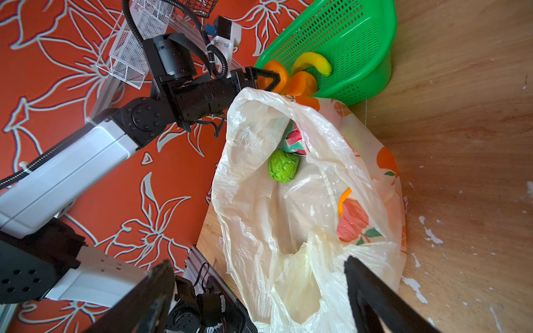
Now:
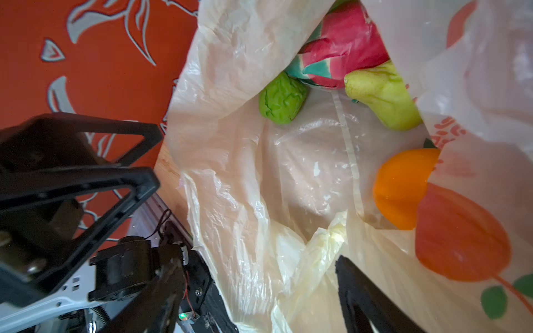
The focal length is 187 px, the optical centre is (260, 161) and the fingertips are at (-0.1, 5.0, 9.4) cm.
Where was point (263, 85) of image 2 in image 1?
[263, 160]
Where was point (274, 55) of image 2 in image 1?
[266, 145]
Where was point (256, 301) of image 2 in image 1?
[269, 308]
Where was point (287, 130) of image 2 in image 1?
[291, 186]
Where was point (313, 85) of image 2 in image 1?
[300, 154]
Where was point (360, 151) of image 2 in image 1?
[337, 193]
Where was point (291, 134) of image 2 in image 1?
[293, 189]
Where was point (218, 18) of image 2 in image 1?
[234, 136]
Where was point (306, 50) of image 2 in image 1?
[288, 137]
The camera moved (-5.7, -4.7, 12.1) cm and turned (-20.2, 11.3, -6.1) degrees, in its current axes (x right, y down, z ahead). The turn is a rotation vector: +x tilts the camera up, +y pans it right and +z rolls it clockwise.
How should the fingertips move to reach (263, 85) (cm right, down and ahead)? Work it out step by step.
In image 1: (263, 160)
Lens distortion: small
With the camera's turn undone = (263, 160) rotated by (20.2, -11.3, 6.1) degrees = (228, 89)
Disparity in x = 228 − 263 = -35 px
Pixels from centre = 228 − 260 = -32 px
Depth = (focal length × move right − pixels from centre × move ahead) / disparity = (187 × (-5.7) − (-32) × 12.1) / (-35) = (-1065.9 − (-387.2)) / (-35) = -678.7 / (-35) = 19.4 cm
Right of the camera ≈ 0.3 cm
Down from the camera ≈ -7.4 cm
From the fingertips = (right, down, depth) − fingertips = (0.3, -7.4, 19.4) − (-0.1, 5.0, 9.4) = (0.4, -12.4, 10.0) cm
Between the fingers? no
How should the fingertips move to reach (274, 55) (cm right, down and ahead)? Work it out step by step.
In image 1: (266, 145)
Lens distortion: small
With the camera's turn undone = (266, 145) rotated by (20.2, -11.3, 6.1) degrees = (233, 71)
Disparity in x = 233 − 274 = -41 px
Pixels from centre = 233 − 260 = -27 px
Depth = (focal length × move right − pixels from centre × move ahead) / disparity = (187 × (-5.7) − (-27) × 12.1) / (-41) = (-1065.9 − (-326.7)) / (-41) = -739.2 / (-41) = 18.0 cm
Right of the camera ≈ 1.4 cm
Down from the camera ≈ -9.5 cm
From the fingertips = (right, down, depth) − fingertips = (1.4, -9.5, 18.0) − (-0.1, 5.0, 9.4) = (1.5, -14.5, 8.6) cm
Between the fingers? no
